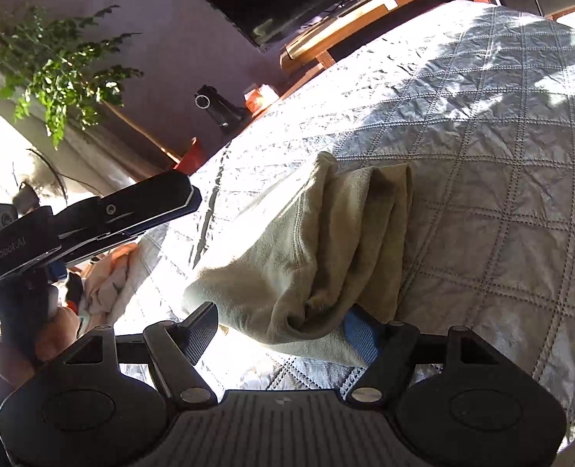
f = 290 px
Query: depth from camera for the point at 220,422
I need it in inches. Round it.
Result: The point at 220,422 sits about 2 in away.
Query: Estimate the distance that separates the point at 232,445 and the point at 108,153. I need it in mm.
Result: About 1478 mm apart.
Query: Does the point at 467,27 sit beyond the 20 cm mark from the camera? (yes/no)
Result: Yes
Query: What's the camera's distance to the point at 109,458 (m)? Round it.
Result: Looks like 0.03 m.
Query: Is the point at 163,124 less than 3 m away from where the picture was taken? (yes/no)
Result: Yes
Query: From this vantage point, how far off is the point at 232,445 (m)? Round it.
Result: The depth is 0.04 m.
